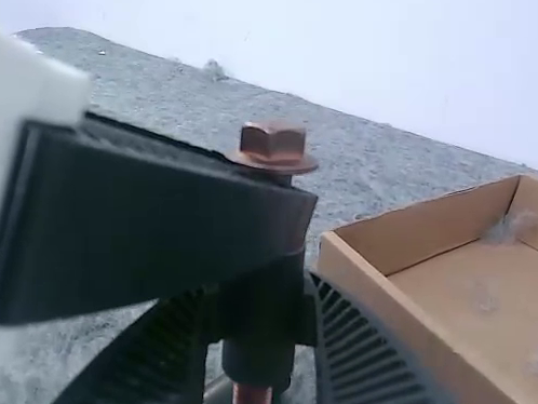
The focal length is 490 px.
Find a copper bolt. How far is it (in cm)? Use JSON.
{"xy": [272, 146], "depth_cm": 10.8}
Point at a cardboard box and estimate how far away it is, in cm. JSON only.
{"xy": [419, 263], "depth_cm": 26.6}
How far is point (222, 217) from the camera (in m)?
0.086
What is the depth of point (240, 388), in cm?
12.6
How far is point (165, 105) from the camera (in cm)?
44.7
